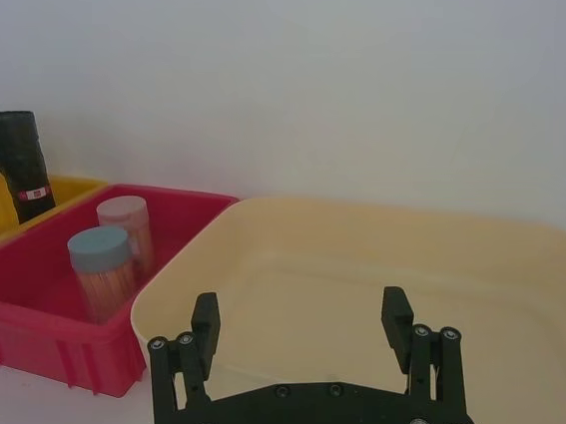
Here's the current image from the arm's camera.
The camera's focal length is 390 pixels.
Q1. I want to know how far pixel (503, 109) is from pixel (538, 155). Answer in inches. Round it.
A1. Approx. 2 inches.

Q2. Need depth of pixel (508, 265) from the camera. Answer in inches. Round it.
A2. Approx. 15 inches.

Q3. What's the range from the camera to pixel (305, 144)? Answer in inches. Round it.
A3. Approx. 16 inches.

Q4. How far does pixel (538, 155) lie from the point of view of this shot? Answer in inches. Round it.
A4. Approx. 14 inches.

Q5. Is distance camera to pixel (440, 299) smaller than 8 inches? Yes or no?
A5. No.

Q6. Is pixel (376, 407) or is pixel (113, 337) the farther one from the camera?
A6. Pixel (113, 337).

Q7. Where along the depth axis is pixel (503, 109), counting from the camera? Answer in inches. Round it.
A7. Approx. 14 inches.

